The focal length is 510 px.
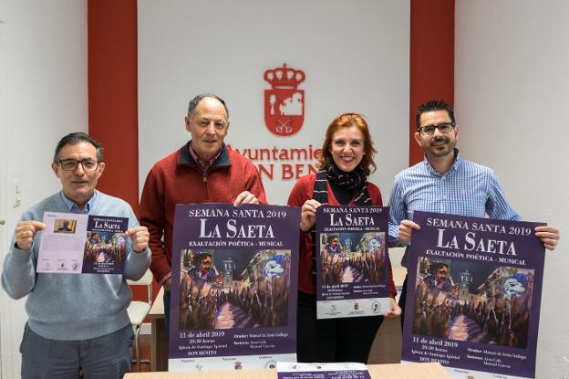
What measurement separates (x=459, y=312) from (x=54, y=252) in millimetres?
1418

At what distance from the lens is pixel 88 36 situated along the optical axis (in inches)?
170

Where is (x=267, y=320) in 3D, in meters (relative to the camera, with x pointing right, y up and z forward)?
(-0.06, -0.45, 1.74)

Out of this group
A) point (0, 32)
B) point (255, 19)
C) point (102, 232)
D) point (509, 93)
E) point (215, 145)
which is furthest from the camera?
point (255, 19)

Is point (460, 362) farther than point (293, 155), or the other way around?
point (293, 155)

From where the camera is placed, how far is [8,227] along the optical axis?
115 inches

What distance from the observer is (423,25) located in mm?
4461

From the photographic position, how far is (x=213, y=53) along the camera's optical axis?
4.30 metres

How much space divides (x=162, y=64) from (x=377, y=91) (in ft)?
6.03

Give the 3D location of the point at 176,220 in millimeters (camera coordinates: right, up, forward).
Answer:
(-360, -103, 1693)

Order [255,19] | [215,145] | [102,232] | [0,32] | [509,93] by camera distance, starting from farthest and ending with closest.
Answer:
[255,19] > [509,93] > [0,32] > [215,145] > [102,232]

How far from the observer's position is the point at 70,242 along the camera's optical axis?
1784 mm

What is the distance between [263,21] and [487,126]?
201 cm

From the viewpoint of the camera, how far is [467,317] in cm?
174

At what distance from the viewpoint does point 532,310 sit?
171 cm

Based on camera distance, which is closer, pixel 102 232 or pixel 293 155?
pixel 102 232

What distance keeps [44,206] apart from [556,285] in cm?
269

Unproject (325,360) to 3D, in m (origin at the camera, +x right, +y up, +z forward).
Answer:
(0.18, -0.74, 2.22)

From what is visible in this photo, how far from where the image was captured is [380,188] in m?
4.48

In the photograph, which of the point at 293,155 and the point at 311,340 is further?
the point at 293,155

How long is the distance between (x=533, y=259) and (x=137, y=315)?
8.61ft

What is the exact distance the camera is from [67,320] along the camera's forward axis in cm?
185

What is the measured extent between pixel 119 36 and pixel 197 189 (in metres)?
2.70
